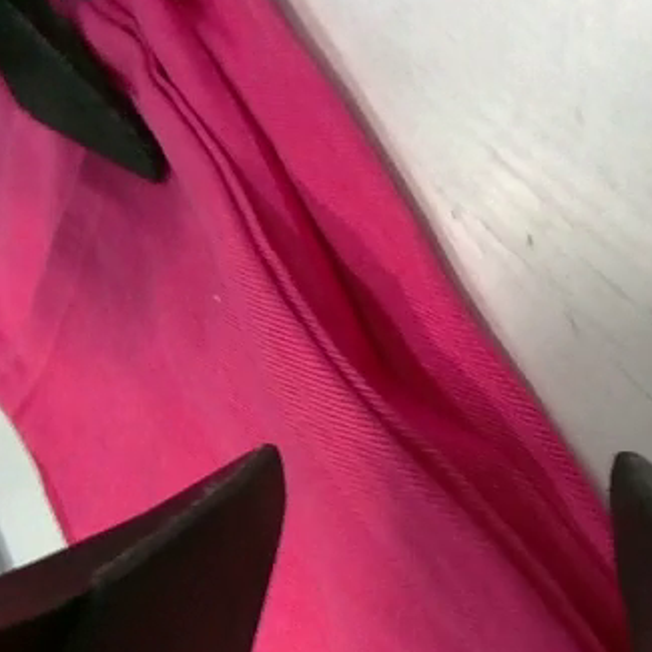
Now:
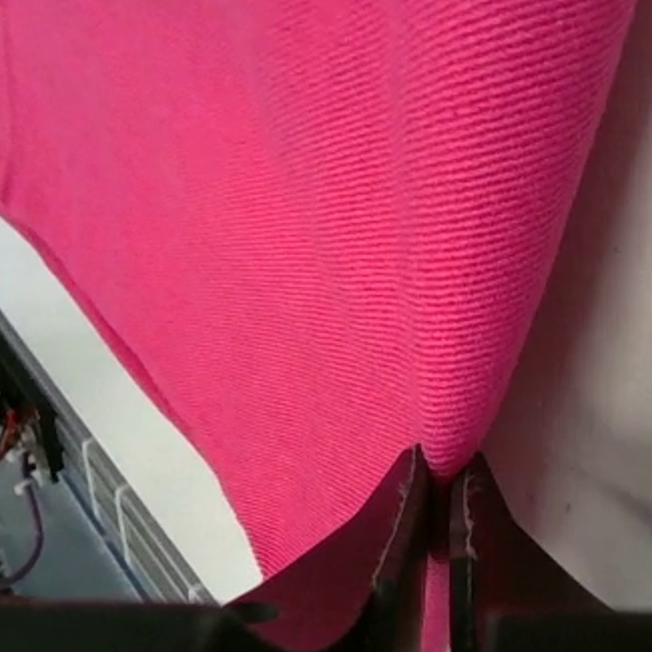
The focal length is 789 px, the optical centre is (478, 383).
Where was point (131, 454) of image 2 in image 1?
out of view
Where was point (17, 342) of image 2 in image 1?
out of view
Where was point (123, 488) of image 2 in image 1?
out of view
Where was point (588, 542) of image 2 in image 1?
out of view
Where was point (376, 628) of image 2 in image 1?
on the gripper
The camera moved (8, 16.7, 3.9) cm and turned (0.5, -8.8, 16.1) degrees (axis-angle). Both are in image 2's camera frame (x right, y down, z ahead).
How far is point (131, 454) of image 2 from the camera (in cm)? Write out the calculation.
Same point in image 1: out of view, so can't triangulate
Estimated depth ≈ 40.6 cm
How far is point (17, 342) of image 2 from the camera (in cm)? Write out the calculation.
Same point in image 1: out of view, so can't triangulate
Estimated depth ≈ 56.2 cm
